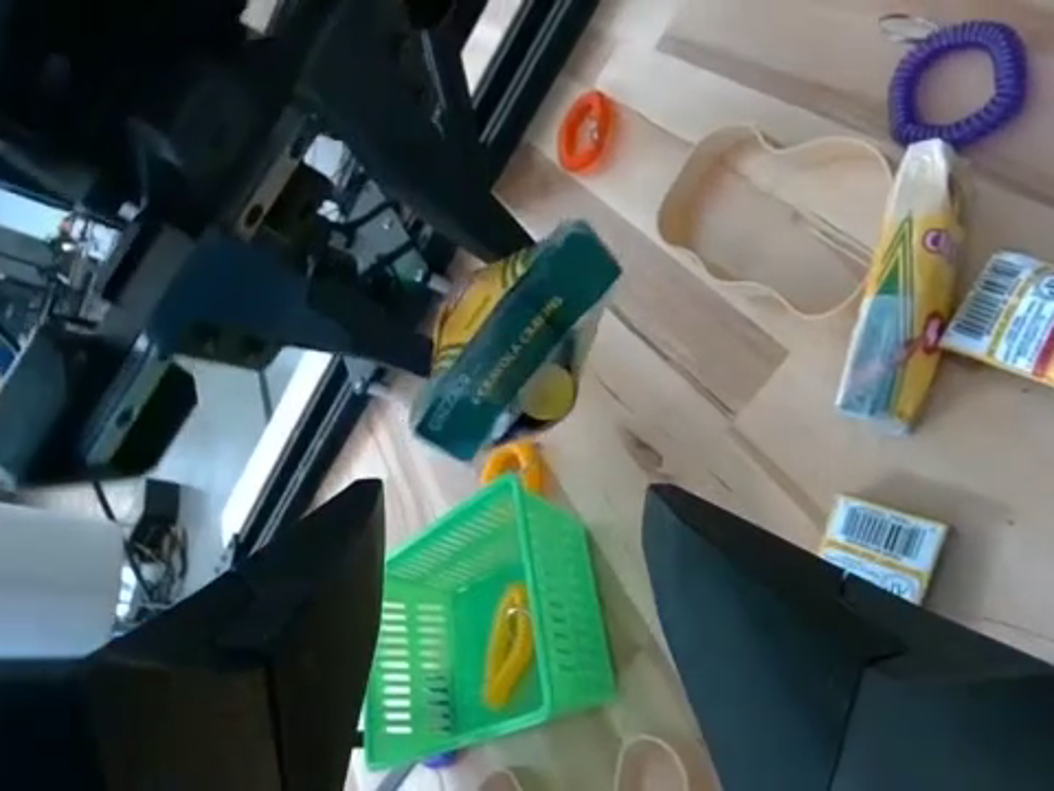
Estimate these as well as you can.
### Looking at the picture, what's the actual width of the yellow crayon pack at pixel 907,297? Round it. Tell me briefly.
The yellow crayon pack at pixel 907,297 measures 3 centimeters across.

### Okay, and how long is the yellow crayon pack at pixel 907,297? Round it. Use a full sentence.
The maximum extent of the yellow crayon pack at pixel 907,297 is roughly 10 centimeters.

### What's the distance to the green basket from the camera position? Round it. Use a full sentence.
The picture puts the green basket at a depth of 42 centimeters.

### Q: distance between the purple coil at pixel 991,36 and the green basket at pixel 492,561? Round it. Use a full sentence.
Measured point to point, the purple coil at pixel 991,36 and the green basket at pixel 492,561 are 33 centimeters apart.

